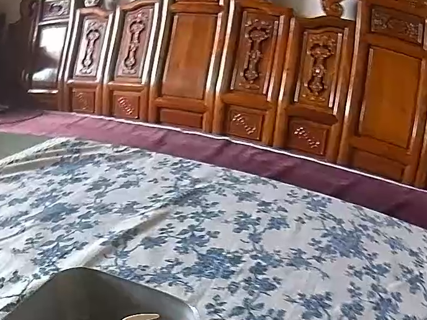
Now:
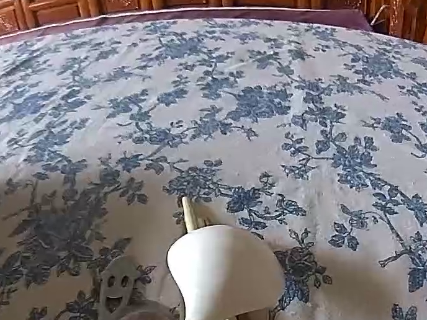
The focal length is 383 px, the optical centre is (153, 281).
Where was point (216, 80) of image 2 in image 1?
[383, 300]
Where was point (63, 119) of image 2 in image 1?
[259, 301]
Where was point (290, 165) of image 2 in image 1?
out of view
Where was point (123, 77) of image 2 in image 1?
[303, 265]
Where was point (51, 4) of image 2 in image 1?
[177, 106]
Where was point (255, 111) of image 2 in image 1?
out of view
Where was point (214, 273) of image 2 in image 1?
out of view
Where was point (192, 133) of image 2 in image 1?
out of view
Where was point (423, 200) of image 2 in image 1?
out of view
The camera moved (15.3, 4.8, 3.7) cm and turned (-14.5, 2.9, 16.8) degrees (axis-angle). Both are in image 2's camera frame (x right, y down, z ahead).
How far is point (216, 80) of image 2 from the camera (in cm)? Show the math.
In image 1: (383, 300)
Lens distortion: too large to triangulate
Depth ≈ 32.0 cm
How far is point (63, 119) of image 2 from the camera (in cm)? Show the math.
In image 1: (259, 301)
Lens distortion: too large to triangulate
Depth ≈ 31.5 cm
